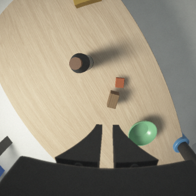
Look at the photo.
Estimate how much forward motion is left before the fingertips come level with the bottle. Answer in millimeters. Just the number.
156

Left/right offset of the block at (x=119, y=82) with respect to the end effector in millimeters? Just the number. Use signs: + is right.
+38

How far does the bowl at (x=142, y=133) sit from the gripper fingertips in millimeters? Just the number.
378

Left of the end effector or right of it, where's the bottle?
left

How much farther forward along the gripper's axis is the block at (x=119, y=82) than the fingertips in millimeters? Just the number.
271

